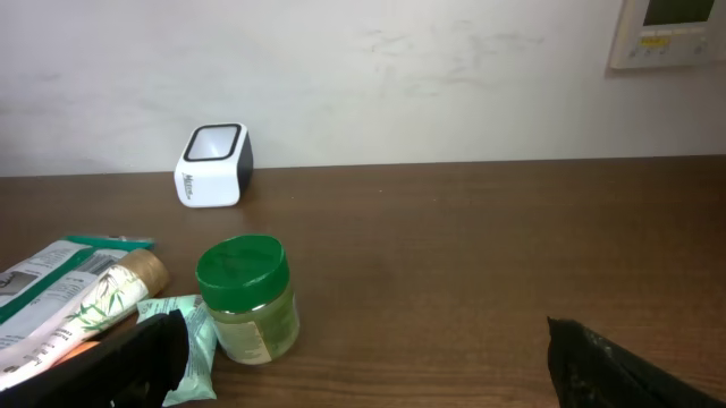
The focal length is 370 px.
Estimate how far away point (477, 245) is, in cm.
41.8
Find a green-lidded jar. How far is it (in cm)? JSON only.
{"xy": [243, 271], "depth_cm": 26.7}
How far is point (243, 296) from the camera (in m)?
0.256
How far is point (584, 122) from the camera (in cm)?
59.2
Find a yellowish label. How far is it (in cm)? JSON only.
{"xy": [649, 41], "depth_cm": 53.4}
